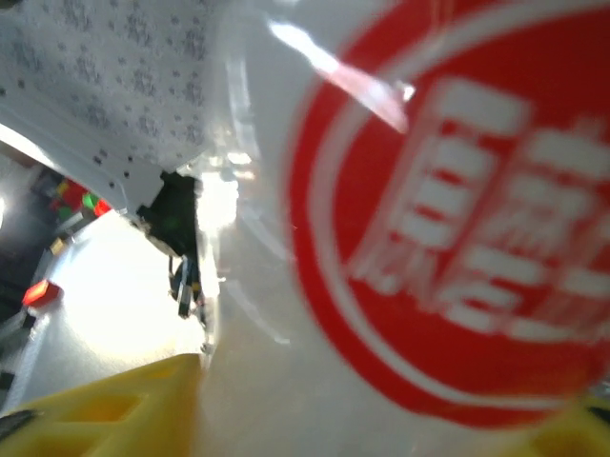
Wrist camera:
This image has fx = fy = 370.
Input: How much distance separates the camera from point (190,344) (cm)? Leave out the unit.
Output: 47.6
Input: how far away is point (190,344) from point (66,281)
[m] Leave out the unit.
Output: 0.441
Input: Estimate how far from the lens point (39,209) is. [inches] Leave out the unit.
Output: 40.3
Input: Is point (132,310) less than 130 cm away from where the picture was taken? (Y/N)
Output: Y
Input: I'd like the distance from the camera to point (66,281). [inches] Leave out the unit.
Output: 29.6
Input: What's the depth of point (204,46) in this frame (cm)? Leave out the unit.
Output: 61.6
